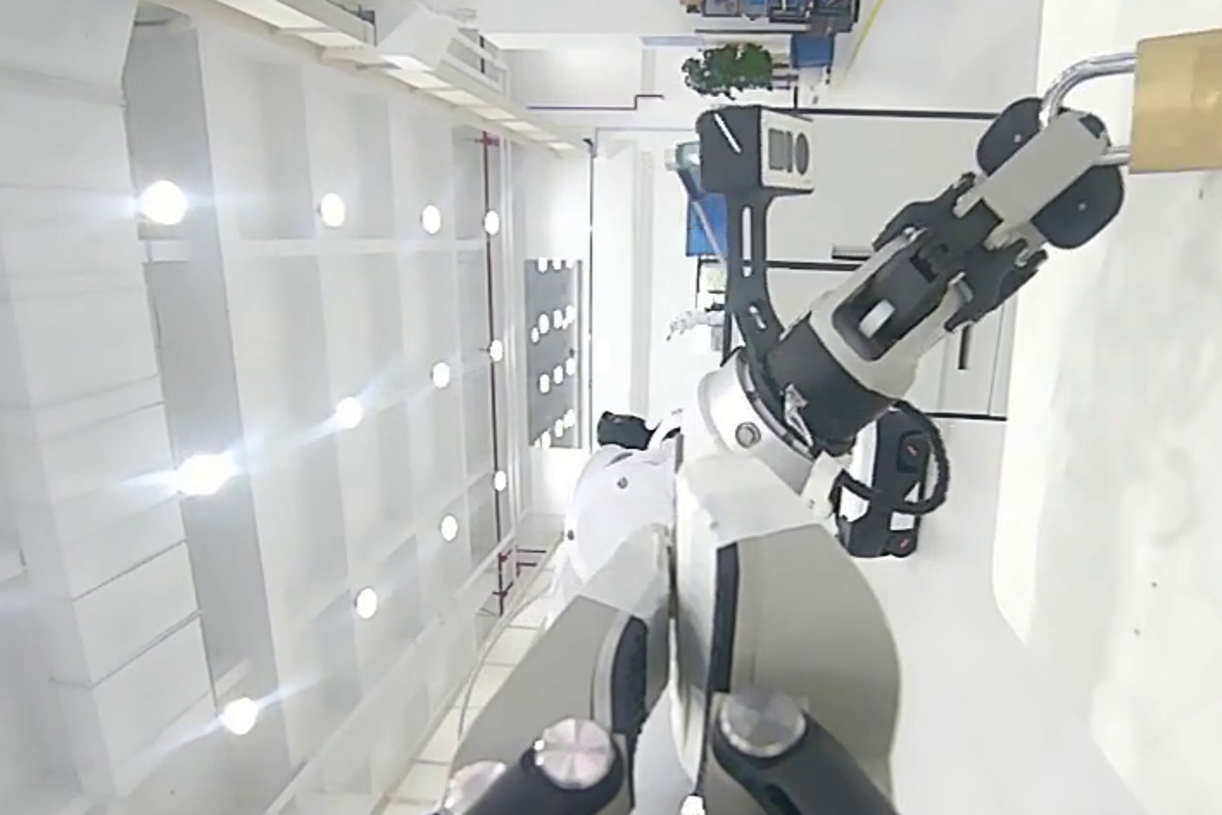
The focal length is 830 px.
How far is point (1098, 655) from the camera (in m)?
0.377
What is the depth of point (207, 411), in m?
4.176
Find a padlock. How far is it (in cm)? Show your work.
Position in the image: (1191, 102)
Edges: (1143, 40), (1152, 171)
Span in pixels = √((1152 − 1143)² + (171 − 40)²) = 131 px
Physical span ≈ 4.3 cm
Depth = focal length × physical span / span in pixels = 830 × 4.3 / 131 = 27.2 cm
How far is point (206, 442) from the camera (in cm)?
421.6
